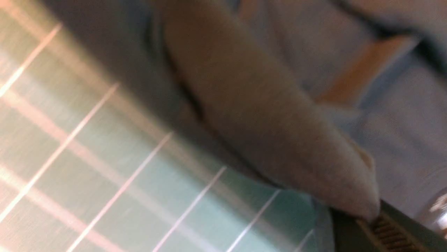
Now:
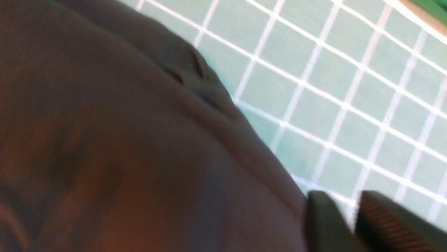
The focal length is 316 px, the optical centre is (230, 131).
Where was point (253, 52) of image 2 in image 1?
out of view
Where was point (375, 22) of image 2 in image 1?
out of view
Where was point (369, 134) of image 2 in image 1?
out of view
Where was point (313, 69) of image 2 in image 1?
out of view
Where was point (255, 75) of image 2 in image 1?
out of view
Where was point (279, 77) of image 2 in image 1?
out of view
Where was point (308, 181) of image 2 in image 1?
out of view
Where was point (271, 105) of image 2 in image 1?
out of view
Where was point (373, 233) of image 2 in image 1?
on the gripper
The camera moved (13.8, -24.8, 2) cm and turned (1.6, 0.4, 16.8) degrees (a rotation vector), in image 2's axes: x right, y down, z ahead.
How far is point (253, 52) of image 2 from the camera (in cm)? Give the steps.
Same point in image 1: out of view, so can't triangulate
Depth ≈ 25.9 cm
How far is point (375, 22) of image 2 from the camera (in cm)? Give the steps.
Same point in image 1: out of view, so can't triangulate
Depth ≈ 28.8 cm
